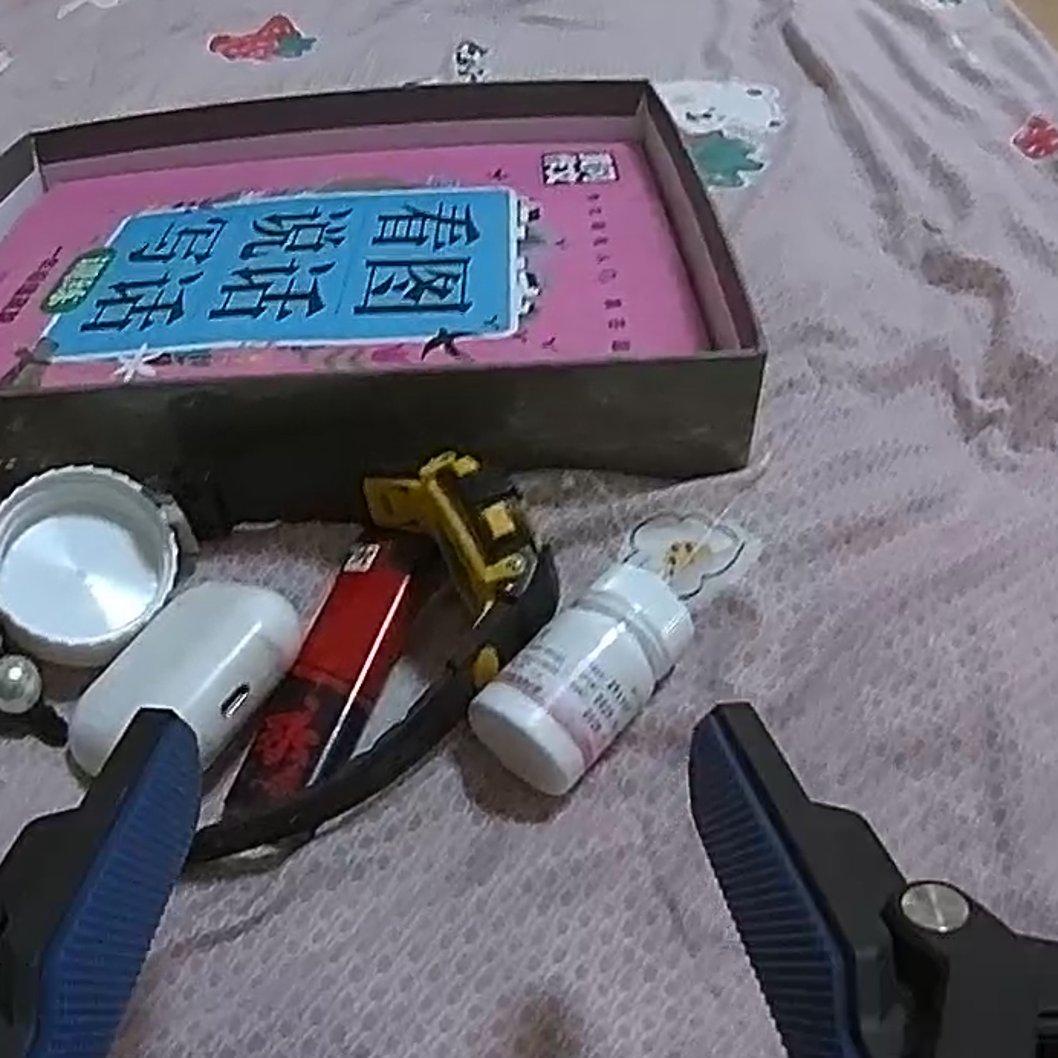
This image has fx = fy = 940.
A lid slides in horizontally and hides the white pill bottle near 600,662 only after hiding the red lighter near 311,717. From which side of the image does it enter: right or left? left
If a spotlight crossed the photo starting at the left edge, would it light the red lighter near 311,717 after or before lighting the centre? before
